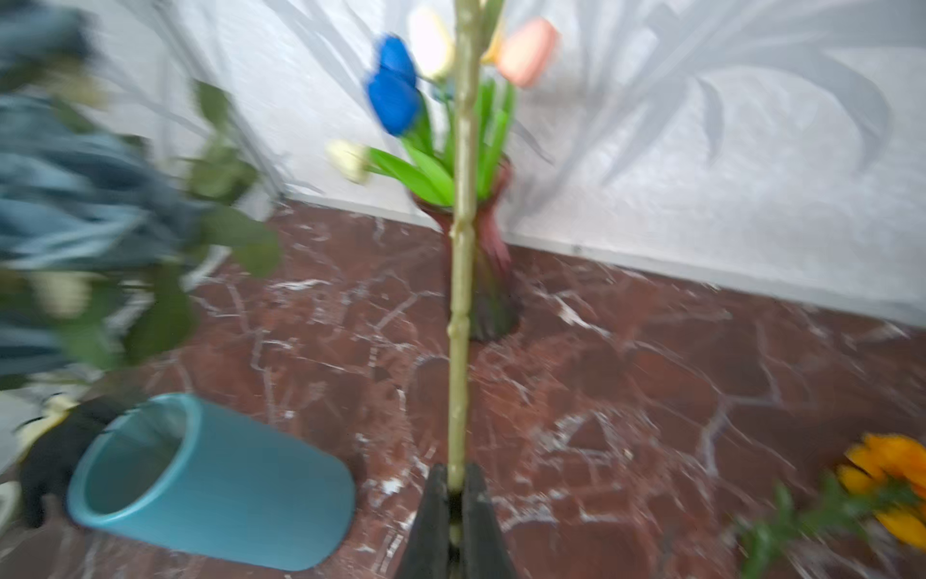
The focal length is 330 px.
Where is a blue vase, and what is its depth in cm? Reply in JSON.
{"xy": [210, 476], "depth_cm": 19.9}
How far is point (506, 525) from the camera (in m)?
0.32
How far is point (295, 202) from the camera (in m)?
0.75
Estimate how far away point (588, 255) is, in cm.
51.3
